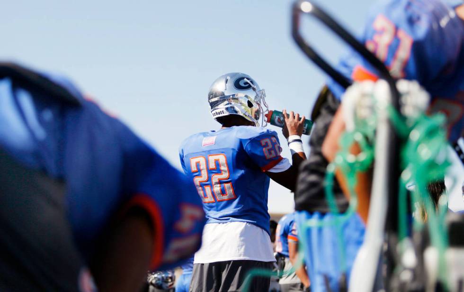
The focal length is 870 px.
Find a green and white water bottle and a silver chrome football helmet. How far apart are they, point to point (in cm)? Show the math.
Green and white water bottle: at (280, 122), depth ≈ 433.1 cm
Silver chrome football helmet: at (237, 97), depth ≈ 412.9 cm
Gap in the image plane ≈ 23.9 cm
Depth gap = 433.1 − 412.9 = 20.2 cm
Distance = √(gap in the image plane² + depth gap²) = √(23.9² + 20.2²) = 31.3 cm
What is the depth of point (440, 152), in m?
1.928
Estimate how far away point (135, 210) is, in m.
2.036
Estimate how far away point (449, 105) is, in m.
2.189
